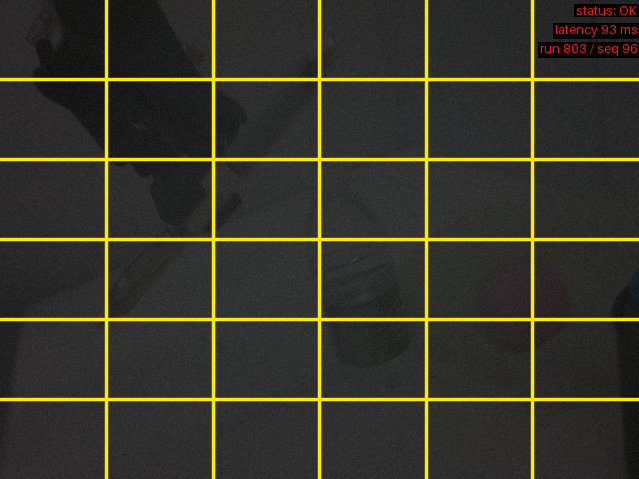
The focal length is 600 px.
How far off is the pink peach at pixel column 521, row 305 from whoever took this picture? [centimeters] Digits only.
42.2
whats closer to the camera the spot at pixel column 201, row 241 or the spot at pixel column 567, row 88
spot at pixel column 567, row 88
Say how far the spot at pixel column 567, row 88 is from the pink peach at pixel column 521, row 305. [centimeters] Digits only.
27.2
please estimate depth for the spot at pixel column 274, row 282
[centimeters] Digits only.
66.1
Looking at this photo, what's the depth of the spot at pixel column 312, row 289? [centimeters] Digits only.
62.3
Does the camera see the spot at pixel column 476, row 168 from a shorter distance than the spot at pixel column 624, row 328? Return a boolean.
False
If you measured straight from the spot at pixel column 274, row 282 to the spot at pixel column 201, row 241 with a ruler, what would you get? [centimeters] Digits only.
21.1
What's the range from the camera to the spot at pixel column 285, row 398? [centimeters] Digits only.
47.6
